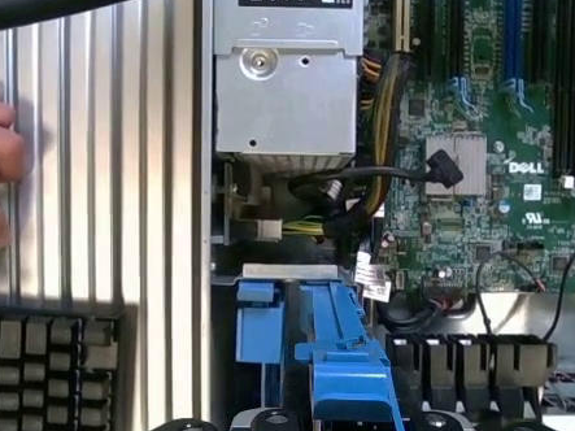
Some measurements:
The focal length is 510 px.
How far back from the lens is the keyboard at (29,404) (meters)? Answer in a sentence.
The keyboard at (29,404) lies at roughly 0.363 m from the camera.
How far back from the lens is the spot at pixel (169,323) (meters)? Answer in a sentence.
The spot at pixel (169,323) lies at roughly 0.395 m from the camera.
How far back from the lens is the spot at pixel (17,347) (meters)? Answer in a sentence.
The spot at pixel (17,347) lies at roughly 0.365 m from the camera.
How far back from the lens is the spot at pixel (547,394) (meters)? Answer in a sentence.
The spot at pixel (547,394) lies at roughly 0.333 m from the camera.
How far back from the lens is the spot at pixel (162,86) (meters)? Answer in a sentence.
The spot at pixel (162,86) lies at roughly 0.398 m from the camera.
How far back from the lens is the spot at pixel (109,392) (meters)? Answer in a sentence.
The spot at pixel (109,392) lies at roughly 0.370 m from the camera.
